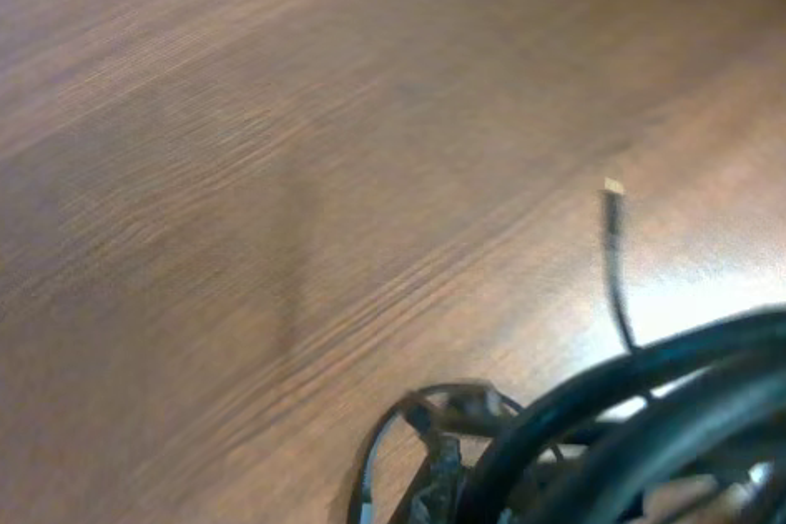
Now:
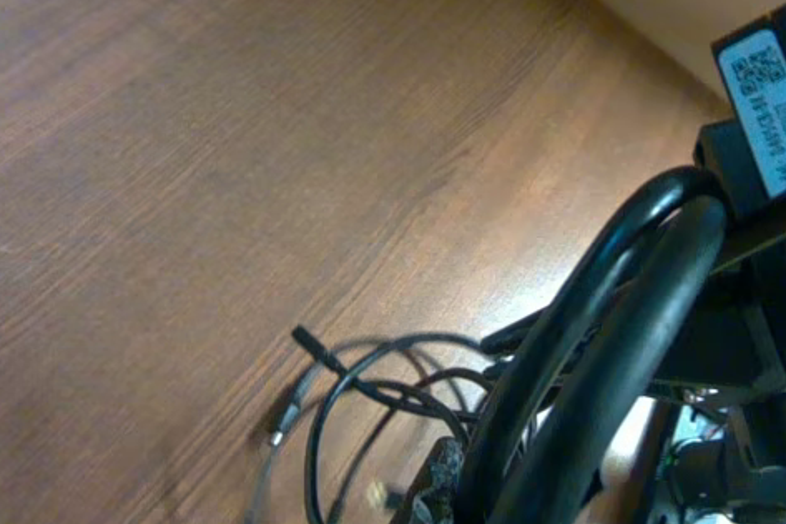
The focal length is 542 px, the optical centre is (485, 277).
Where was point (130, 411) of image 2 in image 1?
[282, 288]
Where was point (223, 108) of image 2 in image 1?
[430, 22]
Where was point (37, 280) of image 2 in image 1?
[236, 148]
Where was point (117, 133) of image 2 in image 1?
[330, 27]
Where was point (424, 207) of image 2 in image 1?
[600, 167]
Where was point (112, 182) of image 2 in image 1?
[316, 72]
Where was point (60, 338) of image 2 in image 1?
[242, 205]
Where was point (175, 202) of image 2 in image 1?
[365, 104]
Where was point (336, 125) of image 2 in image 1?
[533, 61]
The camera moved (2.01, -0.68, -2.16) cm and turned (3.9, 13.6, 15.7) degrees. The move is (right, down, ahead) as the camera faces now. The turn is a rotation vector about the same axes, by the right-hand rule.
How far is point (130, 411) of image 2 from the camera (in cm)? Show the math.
Match in image 1: (282, 288)
Lens distortion: small
Corrected for the turn = (282, 288) rotated by (-3.9, -13.6, -15.7) degrees = (135, 410)
Disparity in x = 135 − 130 = 5 px, too small to triangulate
Depth ≈ 38.1 cm
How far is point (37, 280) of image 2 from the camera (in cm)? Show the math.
Match in image 1: (236, 148)
Lens distortion: small
Corrected for the turn = (236, 148) rotated by (-3.9, -13.6, -15.7) degrees = (36, 270)
Disparity in y = 270 − 280 = -10 px
Pixels from centre = 270 − 277 = -7 px
Depth = (focal length × move down − pixels from centre × move ahead) / disparity = (542 × (-0.68) − (-7) × (-2.16)) / (-10) = (-368.56 − 15.12) / (-10) = -383.68 / (-10) = 38.4 cm
